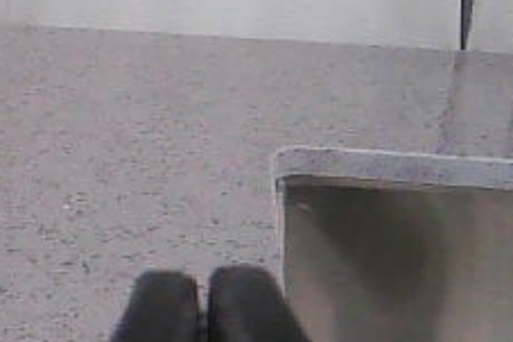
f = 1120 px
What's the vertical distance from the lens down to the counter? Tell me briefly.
The lens's height over the counter is 200 mm.
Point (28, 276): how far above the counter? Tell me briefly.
Measured up from the counter, point (28, 276) is at 0 mm.
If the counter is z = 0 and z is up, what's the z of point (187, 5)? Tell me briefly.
Relative to the counter, the height of point (187, 5) is 18 mm.
